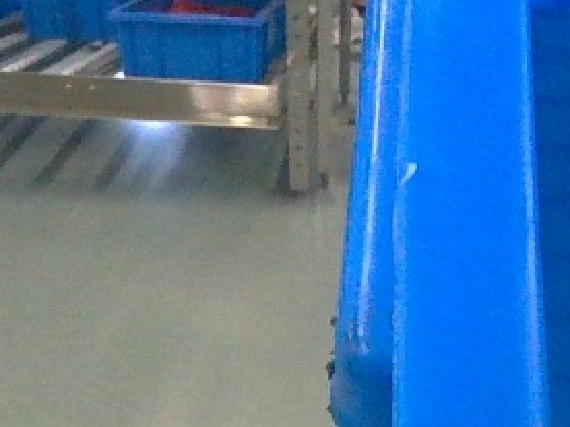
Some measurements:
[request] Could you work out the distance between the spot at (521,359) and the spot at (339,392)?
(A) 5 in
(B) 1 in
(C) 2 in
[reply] (B) 1 in
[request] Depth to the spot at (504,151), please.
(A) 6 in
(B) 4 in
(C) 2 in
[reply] (B) 4 in
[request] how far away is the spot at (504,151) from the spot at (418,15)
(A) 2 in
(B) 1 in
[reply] (B) 1 in
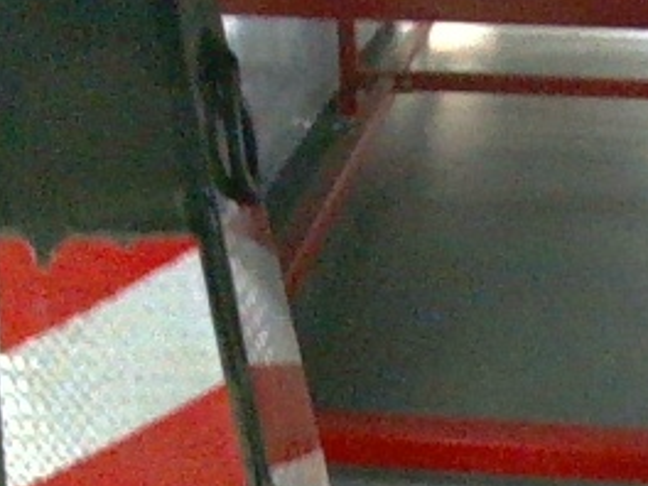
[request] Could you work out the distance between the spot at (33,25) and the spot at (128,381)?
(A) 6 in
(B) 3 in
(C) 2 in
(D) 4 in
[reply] (A) 6 in
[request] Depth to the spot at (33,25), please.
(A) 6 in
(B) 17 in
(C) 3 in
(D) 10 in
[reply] (B) 17 in
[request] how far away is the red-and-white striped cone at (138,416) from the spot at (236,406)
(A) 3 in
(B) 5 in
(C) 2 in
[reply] (C) 2 in
